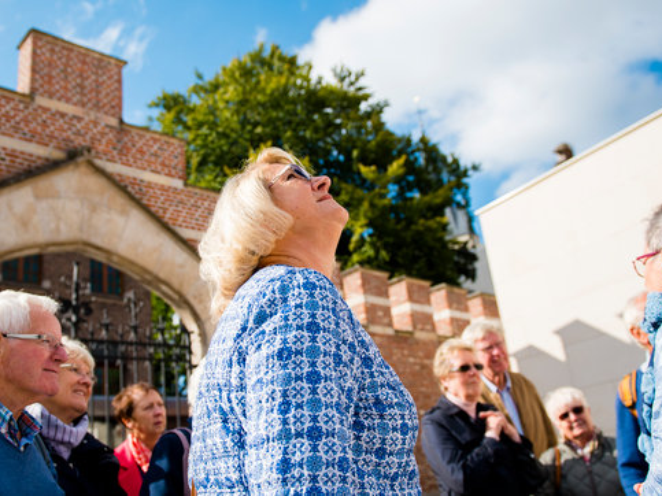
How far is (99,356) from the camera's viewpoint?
7.40m

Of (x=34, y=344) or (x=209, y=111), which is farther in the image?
(x=209, y=111)

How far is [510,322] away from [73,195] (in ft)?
18.2

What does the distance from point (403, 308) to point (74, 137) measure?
5.52 m

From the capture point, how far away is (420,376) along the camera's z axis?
402 inches

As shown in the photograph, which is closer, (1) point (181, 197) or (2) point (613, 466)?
(2) point (613, 466)

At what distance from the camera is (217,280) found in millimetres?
1832

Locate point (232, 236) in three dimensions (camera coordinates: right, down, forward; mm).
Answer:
(-272, -32, 1758)

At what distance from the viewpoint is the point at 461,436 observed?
380cm

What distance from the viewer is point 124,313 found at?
26.3m

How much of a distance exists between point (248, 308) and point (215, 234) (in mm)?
509

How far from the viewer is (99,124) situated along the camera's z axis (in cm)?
831

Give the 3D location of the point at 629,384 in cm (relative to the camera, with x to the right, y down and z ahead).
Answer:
(145, 66, 321)

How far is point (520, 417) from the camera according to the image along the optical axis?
482 centimetres

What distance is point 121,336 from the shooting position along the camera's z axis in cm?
760

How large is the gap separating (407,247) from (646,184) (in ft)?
33.4

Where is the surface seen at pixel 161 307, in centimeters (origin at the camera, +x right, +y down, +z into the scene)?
(-512, 179, 1915)

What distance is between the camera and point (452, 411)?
3.90 metres

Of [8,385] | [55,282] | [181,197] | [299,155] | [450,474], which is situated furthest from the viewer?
[55,282]

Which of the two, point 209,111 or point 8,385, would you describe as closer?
point 8,385

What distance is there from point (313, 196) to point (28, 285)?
81.7 feet

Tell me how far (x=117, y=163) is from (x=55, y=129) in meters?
0.85

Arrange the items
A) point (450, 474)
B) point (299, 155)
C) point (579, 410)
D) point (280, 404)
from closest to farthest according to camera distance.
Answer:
1. point (280, 404)
2. point (450, 474)
3. point (579, 410)
4. point (299, 155)
